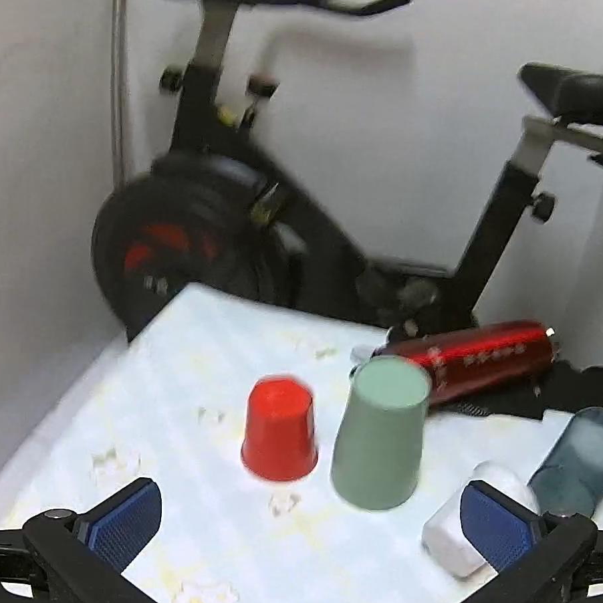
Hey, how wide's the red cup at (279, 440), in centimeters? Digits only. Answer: 5.2
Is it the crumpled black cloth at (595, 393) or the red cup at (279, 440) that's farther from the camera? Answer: crumpled black cloth
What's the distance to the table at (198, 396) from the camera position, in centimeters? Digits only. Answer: 44.7
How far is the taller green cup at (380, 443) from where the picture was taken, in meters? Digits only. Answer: 0.328
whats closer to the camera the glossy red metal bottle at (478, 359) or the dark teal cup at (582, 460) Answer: dark teal cup
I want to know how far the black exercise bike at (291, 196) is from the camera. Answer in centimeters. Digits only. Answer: 83.5
